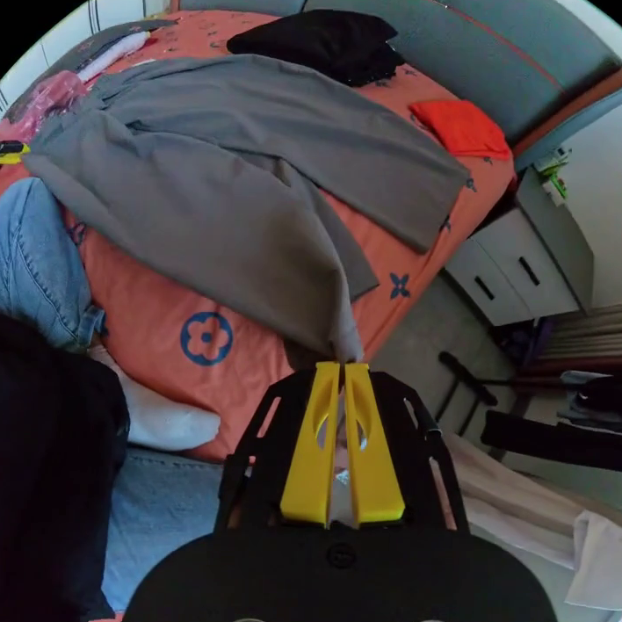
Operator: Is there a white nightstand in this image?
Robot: yep
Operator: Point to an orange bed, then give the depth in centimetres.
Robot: (210,345), 33 centimetres
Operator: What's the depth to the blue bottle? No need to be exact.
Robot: The camera can't see the blue bottle from here.
